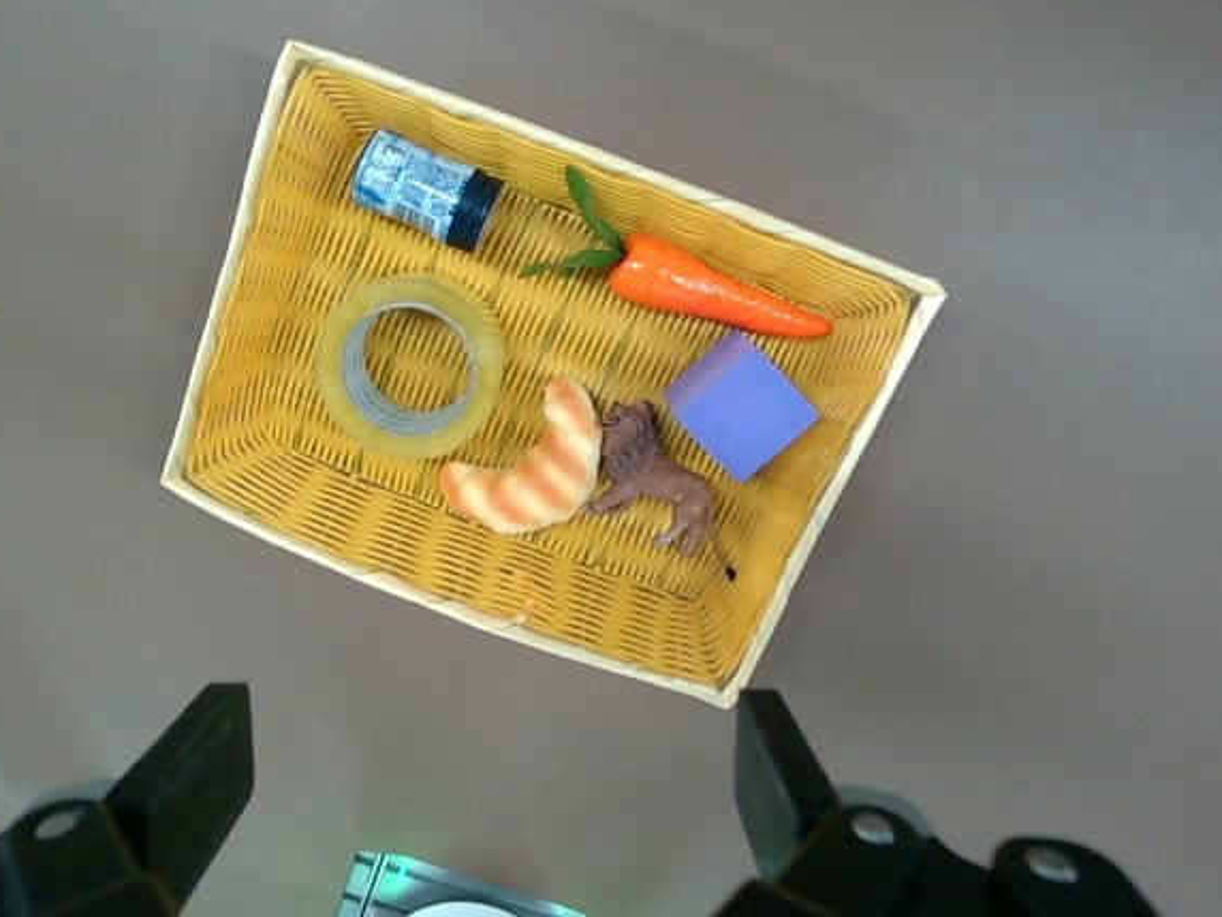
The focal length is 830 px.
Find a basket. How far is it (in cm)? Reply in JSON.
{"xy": [582, 591], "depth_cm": 54.9}
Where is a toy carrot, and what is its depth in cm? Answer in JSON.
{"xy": [659, 274], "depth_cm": 48.9}
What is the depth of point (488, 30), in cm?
49.7
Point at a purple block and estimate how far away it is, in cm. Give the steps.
Location: (738, 405)
Edges: (700, 361), (781, 452)
Span in pixels = sqrt((781 - 700)^2 + (452 - 361)^2) = 122 px
Actual span: about 7.3 cm
Distance from the camera = focal length * actual span / span in pixels = 830 * 7.3 / 122 = 49.7 cm
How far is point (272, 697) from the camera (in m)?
0.61
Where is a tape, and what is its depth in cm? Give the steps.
Location: (387, 426)
Edges: (317, 367), (503, 367)
Span in pixels = 503 - 317 = 186 px
Actual span: about 11.1 cm
Distance from the camera = focal length * actual span / span in pixels = 830 * 11.1 / 186 = 49.5 cm
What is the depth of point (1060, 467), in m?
0.54
